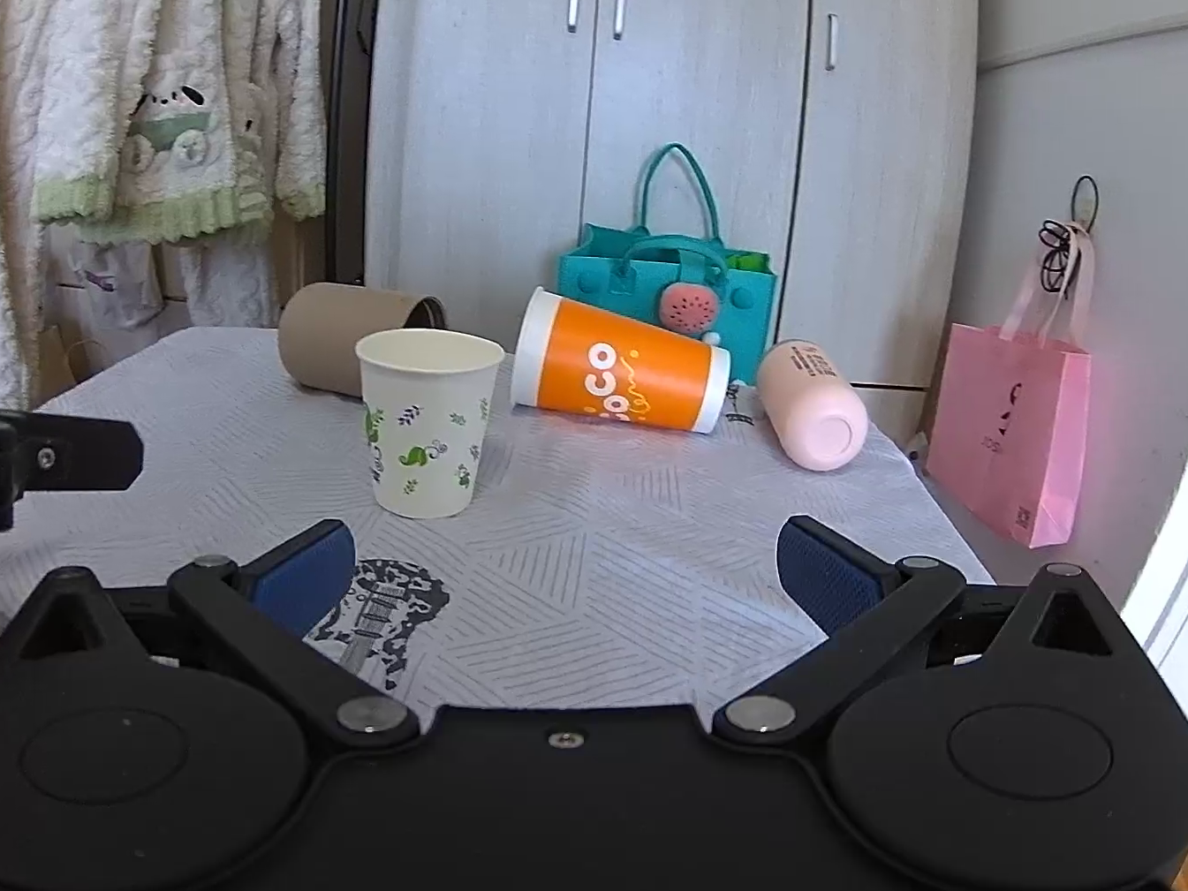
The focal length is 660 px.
(1) If a tool sweeps the pink bottle at (818,415) leftward in the camera image, does the pink bottle at (818,415) get closer to the orange cup?
Solution: yes
(2) Which side of the orange cup, left or right from the camera's view, is farther from the pink bottle at (818,415) for a hand to reach in?
Solution: left
